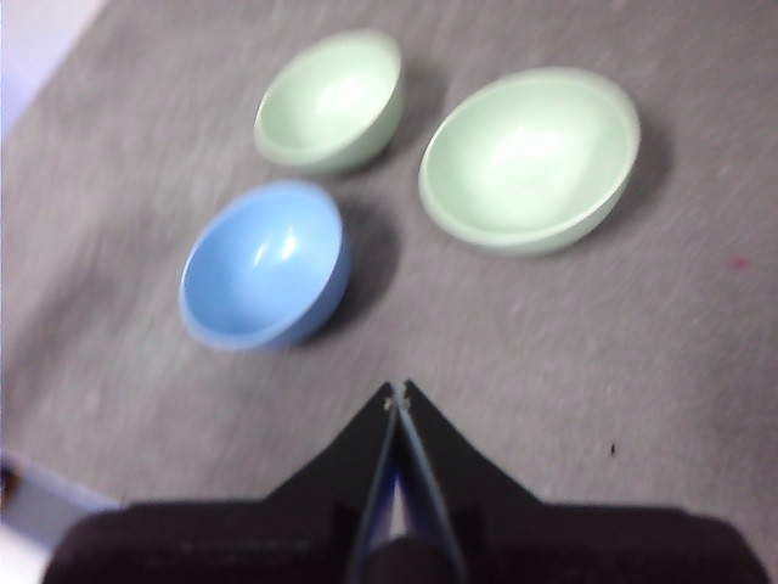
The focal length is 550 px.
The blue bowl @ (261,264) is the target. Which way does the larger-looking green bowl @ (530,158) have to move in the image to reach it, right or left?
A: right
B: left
B
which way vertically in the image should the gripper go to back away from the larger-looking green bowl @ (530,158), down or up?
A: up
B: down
B
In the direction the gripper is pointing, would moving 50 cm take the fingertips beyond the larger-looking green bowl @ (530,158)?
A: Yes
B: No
A
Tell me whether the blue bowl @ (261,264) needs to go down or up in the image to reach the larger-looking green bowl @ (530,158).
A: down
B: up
B
